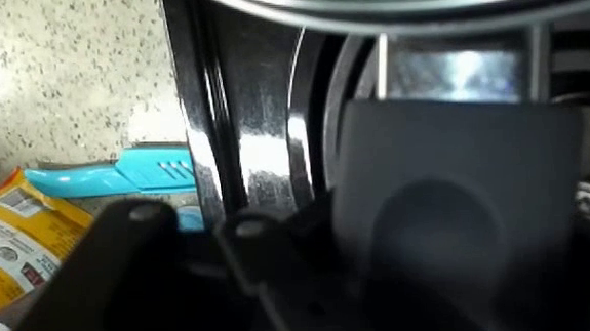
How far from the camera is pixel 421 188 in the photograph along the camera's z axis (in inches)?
4.89

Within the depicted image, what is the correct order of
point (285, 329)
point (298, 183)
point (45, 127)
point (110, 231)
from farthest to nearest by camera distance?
point (45, 127), point (298, 183), point (110, 231), point (285, 329)

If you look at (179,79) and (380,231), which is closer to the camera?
(380,231)

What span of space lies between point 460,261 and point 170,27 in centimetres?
21.5

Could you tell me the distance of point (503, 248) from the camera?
0.414 feet

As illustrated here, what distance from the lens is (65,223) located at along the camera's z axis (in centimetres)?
46.5

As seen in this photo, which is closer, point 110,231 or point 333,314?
point 333,314

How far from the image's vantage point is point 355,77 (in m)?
0.273

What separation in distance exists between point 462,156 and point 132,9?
309mm

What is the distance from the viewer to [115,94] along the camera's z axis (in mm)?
428

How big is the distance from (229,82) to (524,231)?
0.206 meters

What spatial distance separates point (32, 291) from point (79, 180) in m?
0.366

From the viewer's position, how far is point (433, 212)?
4.91 inches

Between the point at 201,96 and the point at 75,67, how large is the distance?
0.511 feet

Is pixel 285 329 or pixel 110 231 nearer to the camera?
pixel 285 329

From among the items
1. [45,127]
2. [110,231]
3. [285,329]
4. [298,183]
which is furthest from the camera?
[45,127]

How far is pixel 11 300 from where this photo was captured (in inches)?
4.11

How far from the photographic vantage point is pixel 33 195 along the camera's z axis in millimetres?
486

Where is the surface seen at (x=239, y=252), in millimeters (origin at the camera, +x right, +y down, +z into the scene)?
(-9, 13, 115)

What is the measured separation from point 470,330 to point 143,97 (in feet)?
1.038

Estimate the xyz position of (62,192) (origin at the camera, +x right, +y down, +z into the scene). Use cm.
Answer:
(-14.9, 1.7, 47.3)

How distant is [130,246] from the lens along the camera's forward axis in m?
0.118

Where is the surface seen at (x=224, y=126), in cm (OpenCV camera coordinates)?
(-3.1, -1.7, 32.3)
